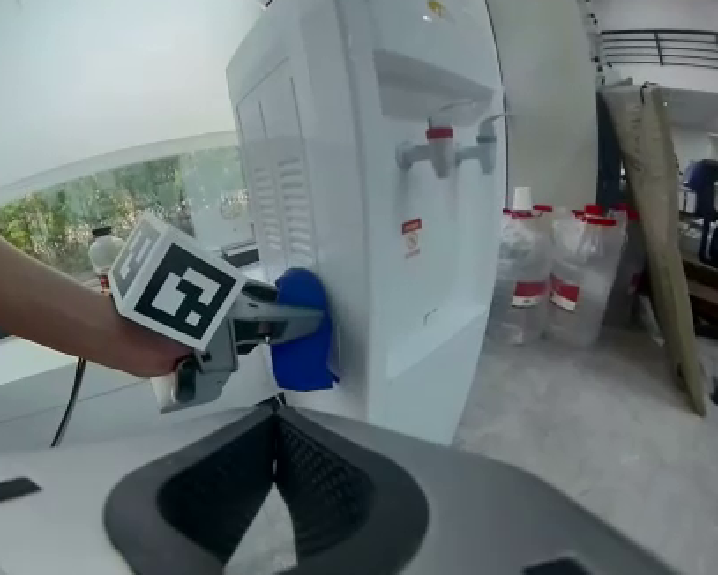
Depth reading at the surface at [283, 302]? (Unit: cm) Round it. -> 27 cm
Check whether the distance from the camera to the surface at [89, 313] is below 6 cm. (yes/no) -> no
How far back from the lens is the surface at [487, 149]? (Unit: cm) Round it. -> 28 cm
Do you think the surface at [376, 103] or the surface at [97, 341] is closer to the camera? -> the surface at [97, 341]
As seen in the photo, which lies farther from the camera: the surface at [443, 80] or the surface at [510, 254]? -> the surface at [510, 254]
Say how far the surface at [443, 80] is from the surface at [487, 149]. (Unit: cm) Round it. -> 9 cm
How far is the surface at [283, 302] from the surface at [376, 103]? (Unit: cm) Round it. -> 20 cm
